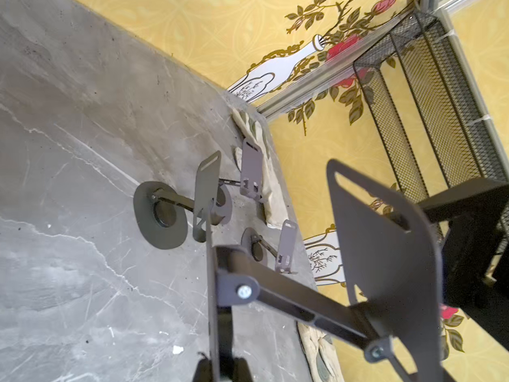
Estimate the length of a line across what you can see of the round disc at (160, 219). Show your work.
Actual size ≈ 8.1 cm
Edges: (151, 181), (168, 249)
Size in the image = √((168 − 151)² + (249 − 181)²) = 70 px
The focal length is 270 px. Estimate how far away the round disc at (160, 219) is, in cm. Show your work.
Depth = focal length × actual size ÷ size in the image = 270 × 8.1 ÷ 70 = 31.2 cm
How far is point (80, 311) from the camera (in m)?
0.231
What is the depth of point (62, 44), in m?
0.294
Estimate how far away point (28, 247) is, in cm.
21.4
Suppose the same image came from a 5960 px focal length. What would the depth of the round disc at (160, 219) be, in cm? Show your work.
Depth = focal length × actual size ÷ size in the image = 5960 × 8.1 ÷ 70 = 689.7 cm
